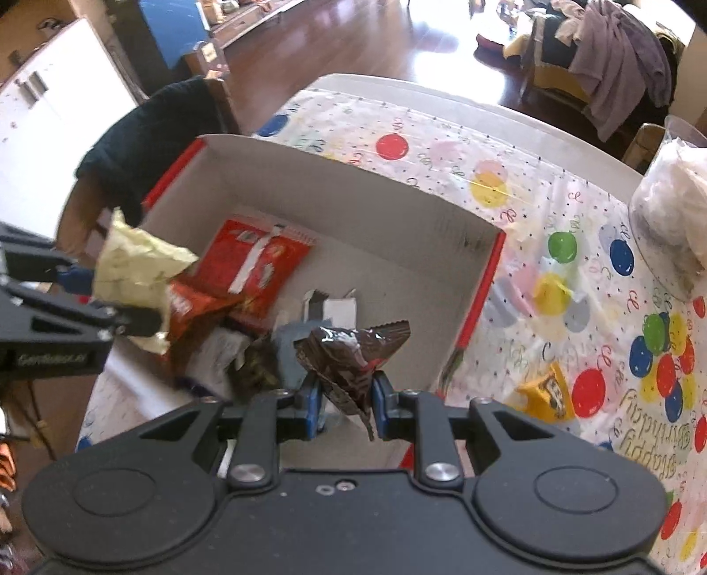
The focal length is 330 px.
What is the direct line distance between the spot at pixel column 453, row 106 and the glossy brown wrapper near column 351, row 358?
438 millimeters

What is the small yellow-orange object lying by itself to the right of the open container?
It appears to be a small wrapped packet, similar to a sweet or snack.

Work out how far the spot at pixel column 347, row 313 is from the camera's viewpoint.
277 millimeters

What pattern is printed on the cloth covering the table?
The cloth is printed with colourful balloons and small dots on a white background.

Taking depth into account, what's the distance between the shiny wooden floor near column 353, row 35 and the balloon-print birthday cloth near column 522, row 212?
2526 millimeters

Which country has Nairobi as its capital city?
Nairobi is the capital city of Kenya.

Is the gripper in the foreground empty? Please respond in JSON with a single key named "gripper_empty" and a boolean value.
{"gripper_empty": false}

